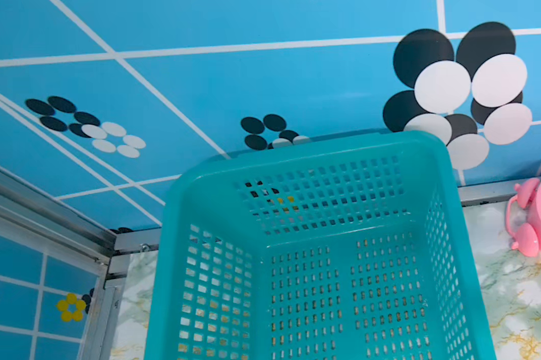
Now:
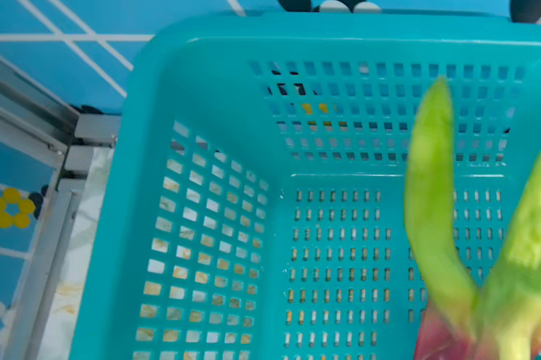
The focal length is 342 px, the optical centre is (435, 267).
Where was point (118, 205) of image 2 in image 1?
[164, 276]
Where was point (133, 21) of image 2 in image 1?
[157, 171]
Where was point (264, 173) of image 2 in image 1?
[248, 248]
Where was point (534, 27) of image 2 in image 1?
[395, 134]
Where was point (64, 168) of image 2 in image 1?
[108, 272]
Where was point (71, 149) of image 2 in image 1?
[112, 259]
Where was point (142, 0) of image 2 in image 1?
[164, 158]
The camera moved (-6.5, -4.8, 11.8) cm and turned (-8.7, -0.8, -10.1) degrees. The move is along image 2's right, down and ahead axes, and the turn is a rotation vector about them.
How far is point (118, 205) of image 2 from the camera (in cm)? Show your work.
Same point in image 1: (164, 276)
Lens distortion: small
With the camera's turn undone = (164, 276) rotated by (8.7, 0.8, 10.1) degrees = (174, 176)
Parallax in x = 174 - 118 = 56 px
Pixels from centre = 174 - 435 = -261 px
Depth = (focal length * move right - pixels from centre * move ahead) / parallax = (342 * (-6.5) - (-261) * 11.8) / 56 = (-2223 - (-3079.8)) / 56 = 856.8 / 56 = 15.3 cm
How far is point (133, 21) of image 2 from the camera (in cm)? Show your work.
Same point in image 1: (157, 171)
Lens distortion: small, but non-square pixels can throw off triangulation
Estimated depth ~ 22.1 cm
